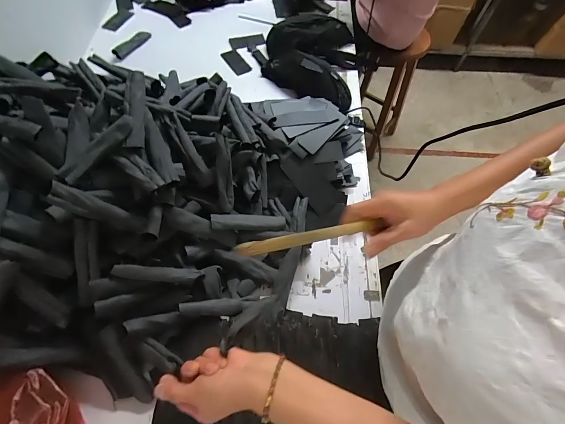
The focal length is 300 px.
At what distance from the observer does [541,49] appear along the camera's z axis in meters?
1.981

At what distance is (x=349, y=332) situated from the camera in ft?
1.798

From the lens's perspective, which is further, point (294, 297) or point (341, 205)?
point (341, 205)

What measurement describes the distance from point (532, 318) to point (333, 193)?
0.537m

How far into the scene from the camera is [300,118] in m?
0.742

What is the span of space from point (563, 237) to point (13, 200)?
662 mm

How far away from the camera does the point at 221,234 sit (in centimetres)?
60.7

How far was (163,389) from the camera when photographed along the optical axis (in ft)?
1.242

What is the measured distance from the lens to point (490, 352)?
206mm

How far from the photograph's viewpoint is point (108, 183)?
53.0 centimetres

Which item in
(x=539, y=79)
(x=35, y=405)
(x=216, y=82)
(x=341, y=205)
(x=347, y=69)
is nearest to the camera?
(x=35, y=405)

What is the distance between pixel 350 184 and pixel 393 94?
100.7cm

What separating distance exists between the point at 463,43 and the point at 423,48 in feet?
3.192

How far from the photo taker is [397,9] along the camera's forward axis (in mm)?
1072

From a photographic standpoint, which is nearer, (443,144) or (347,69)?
(347,69)

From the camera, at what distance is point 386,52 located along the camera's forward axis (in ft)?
4.140

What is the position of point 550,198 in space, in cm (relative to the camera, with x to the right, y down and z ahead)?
(19.7, -1.0, 22.4)

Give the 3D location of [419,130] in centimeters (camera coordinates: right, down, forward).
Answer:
(84.8, -50.4, 189.0)

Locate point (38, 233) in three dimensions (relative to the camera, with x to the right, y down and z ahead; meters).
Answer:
(-0.383, 0.033, 0.477)

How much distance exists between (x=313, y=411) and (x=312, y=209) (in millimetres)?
454

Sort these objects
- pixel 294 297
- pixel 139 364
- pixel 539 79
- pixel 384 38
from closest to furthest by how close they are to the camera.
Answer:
pixel 139 364 → pixel 294 297 → pixel 384 38 → pixel 539 79

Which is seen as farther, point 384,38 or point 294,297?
point 384,38

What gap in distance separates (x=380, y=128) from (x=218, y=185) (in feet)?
4.359
